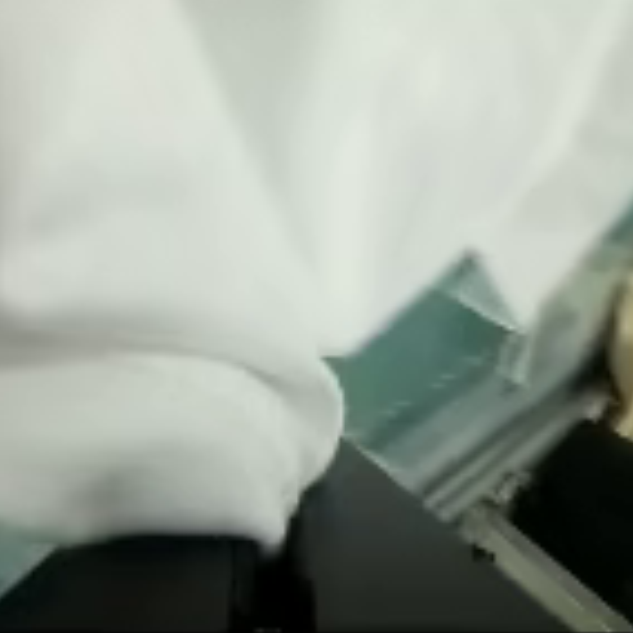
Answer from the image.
Query: how far away is the surface at <563, 407> from the camera in this shot
Give it in centimetres. No need to be exact.
Result: 60
Query: Which is farther from the spot the photo was taken from, the surface at <572, 439> or the surface at <465, 394>?
Result: surface at <572, 439>
Query: What's the z-distance of the surface at <608, 483> from the camera? Give it in centimetres. No need to be exact.
Result: 56
Query: What's the depth of the surface at <537, 376> in this frame? Give it in centimetres. No need to be exact.
Result: 55
Query: does the surface at <621, 604> sit further than 20 centimetres away from the lens
Reply YES or NO.
Result: YES
Query: Give me the depth of the surface at <497, 541>. Give it in centimetres. No need to be exact.
Result: 50
